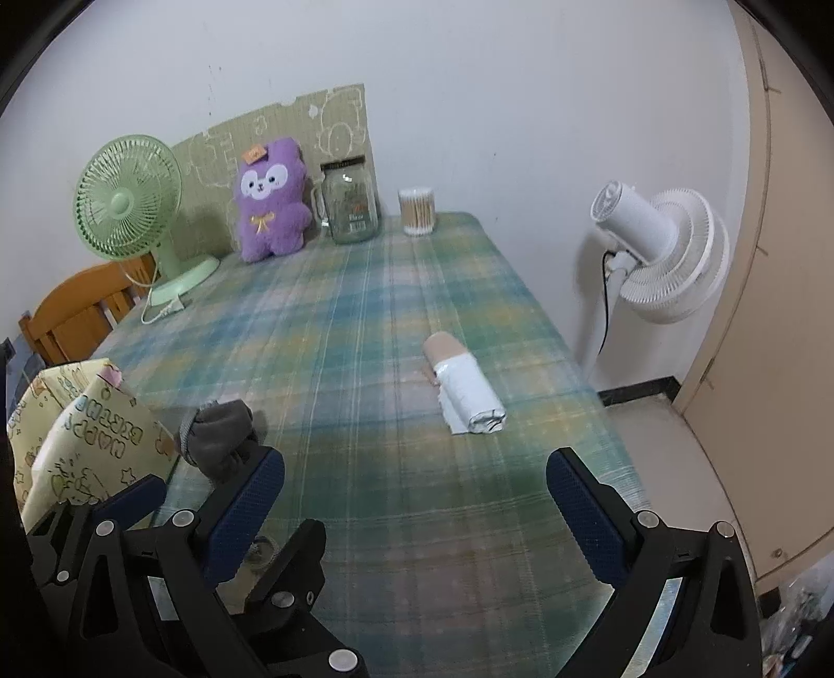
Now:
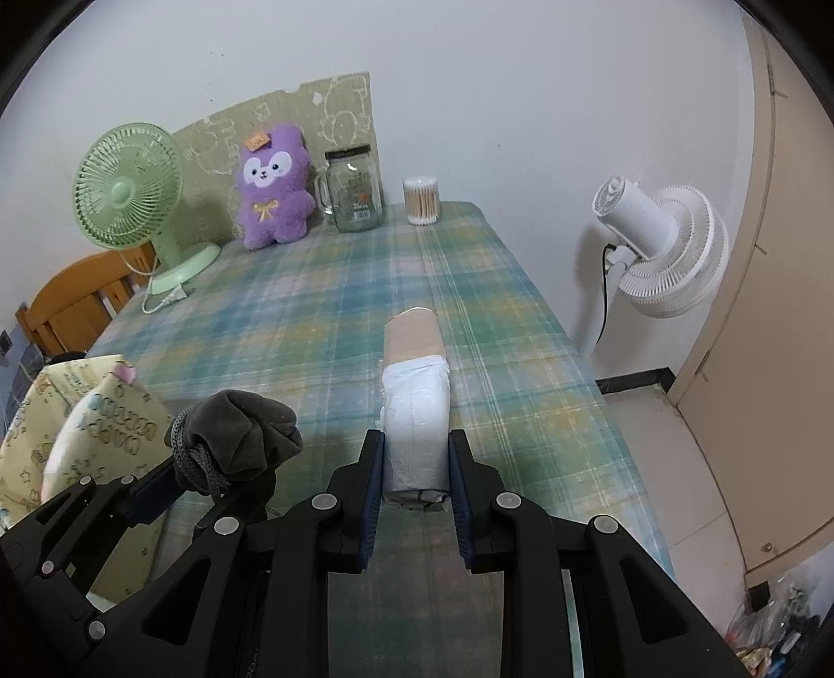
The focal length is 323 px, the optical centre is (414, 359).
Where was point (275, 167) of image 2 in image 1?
[271, 180]
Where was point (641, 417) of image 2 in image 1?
[646, 427]
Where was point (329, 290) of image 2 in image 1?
[322, 300]
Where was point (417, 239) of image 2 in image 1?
[412, 249]
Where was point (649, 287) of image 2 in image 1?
[650, 292]
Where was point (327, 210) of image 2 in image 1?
[323, 222]
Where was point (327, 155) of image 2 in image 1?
[323, 167]
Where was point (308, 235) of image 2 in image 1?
[305, 247]
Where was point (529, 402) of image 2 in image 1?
[521, 409]
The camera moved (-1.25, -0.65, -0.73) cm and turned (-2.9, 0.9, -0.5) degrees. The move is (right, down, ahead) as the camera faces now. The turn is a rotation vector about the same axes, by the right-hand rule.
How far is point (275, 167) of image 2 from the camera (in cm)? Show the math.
In image 1: (271, 180)
Lens distortion: too large to triangulate
Depth ≈ 42.2 cm
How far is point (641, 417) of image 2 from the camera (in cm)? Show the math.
In image 1: (646, 427)
Lens distortion: too large to triangulate
Depth ≈ 96.5 cm
